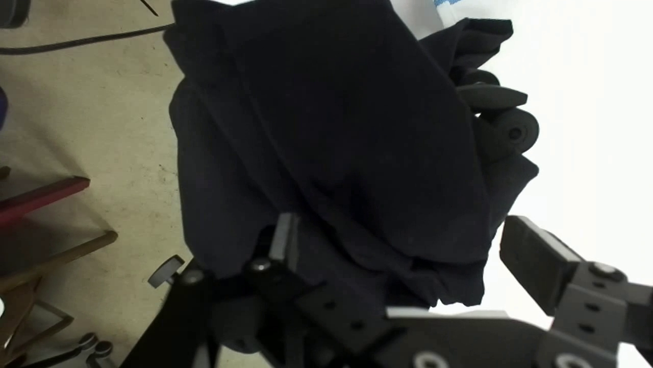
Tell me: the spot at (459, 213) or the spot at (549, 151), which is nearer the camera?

The spot at (459, 213).

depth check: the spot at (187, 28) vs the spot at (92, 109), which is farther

The spot at (92, 109).

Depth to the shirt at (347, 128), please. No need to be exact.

18 cm.

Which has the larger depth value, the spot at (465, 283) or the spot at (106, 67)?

The spot at (106, 67).

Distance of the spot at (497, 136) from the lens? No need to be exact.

17 cm.

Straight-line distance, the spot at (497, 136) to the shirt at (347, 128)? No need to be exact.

7 cm.

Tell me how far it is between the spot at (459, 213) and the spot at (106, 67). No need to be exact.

136 cm.

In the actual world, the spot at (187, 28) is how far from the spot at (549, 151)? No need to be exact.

39 cm.

